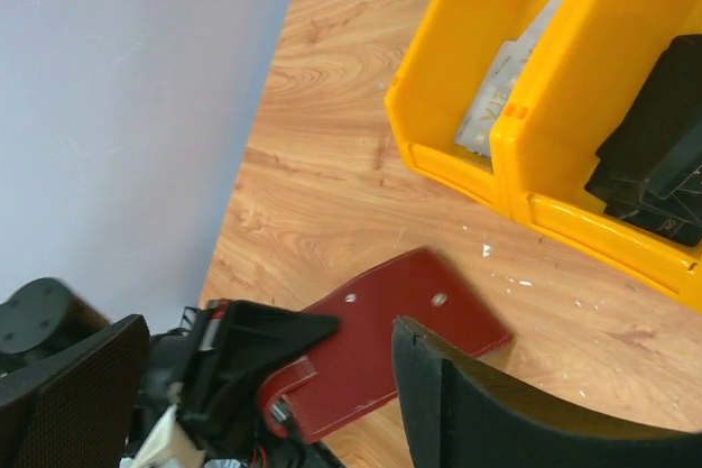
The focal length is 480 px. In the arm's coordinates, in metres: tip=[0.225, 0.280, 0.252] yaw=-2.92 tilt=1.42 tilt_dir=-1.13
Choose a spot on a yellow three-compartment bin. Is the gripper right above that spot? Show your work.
Yellow three-compartment bin: pixel (608, 36)
Going straight down, the gripper lands at: (611, 401)
Error right in the image ~ 0.072 m
Error up in the image ~ 0.177 m
Image right, in the arm's axes = (cos(yaw), sin(yaw)) = (cos(-2.92), sin(-2.92)) = (-0.976, -0.220)
Image up, in the arm's axes = (-sin(yaw), cos(yaw)) = (0.220, -0.976)
Move = error right * image right + error up * image up = 0.072 * (-0.976, -0.220) + 0.177 * (0.220, -0.976) = (-0.031, -0.189) m
Goal = tip + move = (0.225, 0.280) + (-0.031, -0.189) = (0.194, 0.091) m
Length of the move = sqrt((-0.031)**2 + (-0.189)**2) = 0.192 m
Lined up (within 0.02 m)? 0.192 >= 0.02, so no
